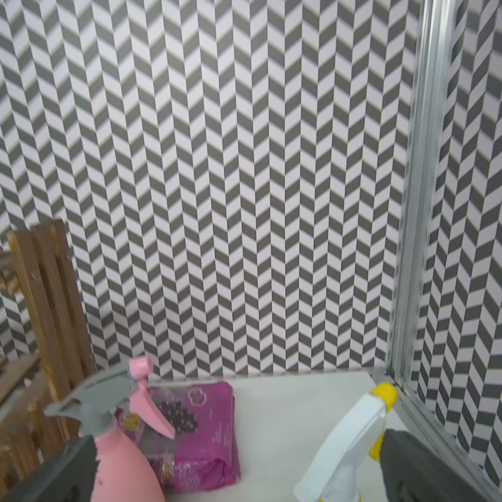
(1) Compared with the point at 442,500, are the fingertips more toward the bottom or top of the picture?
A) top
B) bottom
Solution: A
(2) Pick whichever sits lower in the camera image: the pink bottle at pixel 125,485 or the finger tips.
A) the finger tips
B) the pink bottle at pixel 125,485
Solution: B
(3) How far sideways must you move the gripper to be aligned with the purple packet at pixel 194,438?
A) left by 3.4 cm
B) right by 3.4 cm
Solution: A
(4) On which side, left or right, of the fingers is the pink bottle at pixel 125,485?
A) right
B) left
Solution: B
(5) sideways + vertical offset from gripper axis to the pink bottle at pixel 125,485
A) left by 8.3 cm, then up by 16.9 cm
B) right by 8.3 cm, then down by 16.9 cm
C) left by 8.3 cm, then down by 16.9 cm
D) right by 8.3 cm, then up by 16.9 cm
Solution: C
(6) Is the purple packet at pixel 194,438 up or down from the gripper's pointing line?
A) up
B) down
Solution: B
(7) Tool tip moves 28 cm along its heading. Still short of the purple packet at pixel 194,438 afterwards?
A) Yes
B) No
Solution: B
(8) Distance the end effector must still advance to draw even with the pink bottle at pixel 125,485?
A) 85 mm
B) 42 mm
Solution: A
